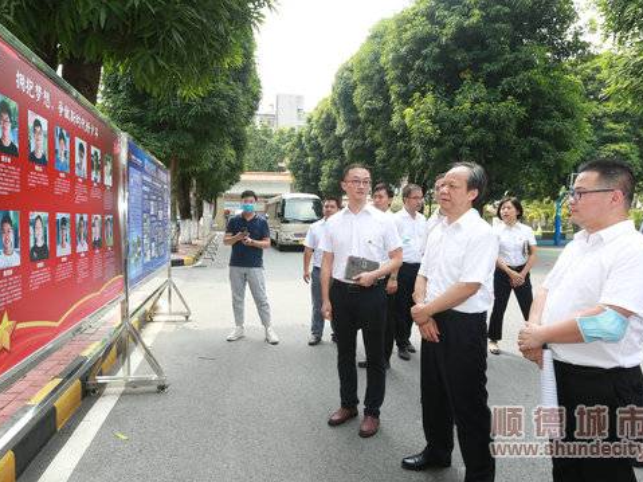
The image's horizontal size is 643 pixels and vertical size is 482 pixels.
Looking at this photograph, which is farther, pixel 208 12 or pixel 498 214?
pixel 498 214

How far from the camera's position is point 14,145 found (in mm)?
2530

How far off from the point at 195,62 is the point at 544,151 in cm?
1340

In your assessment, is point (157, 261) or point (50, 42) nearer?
point (50, 42)

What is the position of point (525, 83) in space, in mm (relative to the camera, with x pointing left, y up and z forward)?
(-6042, 4681, 16122)

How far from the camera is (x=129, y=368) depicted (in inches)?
191

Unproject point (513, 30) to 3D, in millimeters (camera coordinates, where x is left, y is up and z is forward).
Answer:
(-5914, 6530, 16705)

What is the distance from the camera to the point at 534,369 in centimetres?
558

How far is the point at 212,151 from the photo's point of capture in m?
18.3

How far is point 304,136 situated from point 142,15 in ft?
124

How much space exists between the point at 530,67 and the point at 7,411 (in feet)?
55.2

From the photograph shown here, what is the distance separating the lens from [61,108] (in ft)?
10.6

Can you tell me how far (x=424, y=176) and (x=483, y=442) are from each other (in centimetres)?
1730

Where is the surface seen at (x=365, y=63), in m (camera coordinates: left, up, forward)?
(-1.91, 7.75, 23.26)

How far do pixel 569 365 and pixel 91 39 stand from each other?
4974mm

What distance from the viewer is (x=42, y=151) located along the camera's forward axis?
2909 mm

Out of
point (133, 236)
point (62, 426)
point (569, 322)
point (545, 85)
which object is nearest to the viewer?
point (569, 322)

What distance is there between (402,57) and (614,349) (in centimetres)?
1768

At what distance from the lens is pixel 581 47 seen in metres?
17.4

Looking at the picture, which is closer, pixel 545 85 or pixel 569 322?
pixel 569 322

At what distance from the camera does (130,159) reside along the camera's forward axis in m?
5.06

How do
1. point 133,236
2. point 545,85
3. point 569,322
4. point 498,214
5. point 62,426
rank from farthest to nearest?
1. point 545,85
2. point 498,214
3. point 133,236
4. point 62,426
5. point 569,322

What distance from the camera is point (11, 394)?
408 cm
